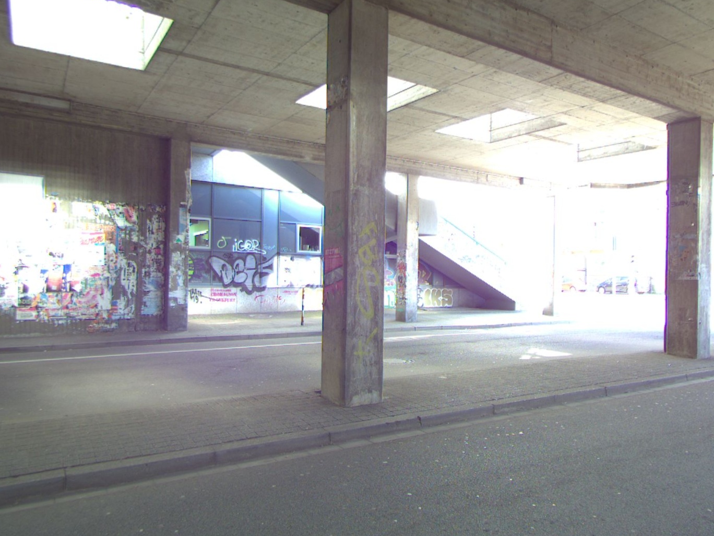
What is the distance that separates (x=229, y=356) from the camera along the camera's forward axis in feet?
28.7

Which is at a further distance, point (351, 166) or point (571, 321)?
point (571, 321)

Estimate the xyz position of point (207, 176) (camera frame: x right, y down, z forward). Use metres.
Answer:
(-4.73, -2.77, 16.19)

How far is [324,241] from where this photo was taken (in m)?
5.52

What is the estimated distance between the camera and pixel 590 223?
53850mm

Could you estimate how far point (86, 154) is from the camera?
11335mm

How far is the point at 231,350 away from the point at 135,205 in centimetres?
479

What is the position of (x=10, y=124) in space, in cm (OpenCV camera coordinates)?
(-721, -287, 1058)

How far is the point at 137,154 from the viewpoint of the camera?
1194 cm

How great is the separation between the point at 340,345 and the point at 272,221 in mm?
12810

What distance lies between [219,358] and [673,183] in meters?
8.52

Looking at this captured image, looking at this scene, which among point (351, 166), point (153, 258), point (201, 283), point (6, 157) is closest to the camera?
point (351, 166)

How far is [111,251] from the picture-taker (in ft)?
38.3

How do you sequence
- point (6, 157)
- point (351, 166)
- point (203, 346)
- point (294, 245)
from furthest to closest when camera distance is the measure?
point (294, 245), point (6, 157), point (203, 346), point (351, 166)

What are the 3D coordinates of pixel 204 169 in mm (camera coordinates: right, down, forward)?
(-4828, -2988, 16177)

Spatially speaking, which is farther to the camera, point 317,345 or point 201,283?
point 201,283

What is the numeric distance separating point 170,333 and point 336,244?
7269 millimetres

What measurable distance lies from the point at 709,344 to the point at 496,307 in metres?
10.2

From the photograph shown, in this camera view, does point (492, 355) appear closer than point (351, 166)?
No

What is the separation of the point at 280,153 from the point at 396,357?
7329 mm

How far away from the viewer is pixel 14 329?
10.7 metres

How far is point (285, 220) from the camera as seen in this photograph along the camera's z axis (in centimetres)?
1771

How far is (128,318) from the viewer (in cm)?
1184
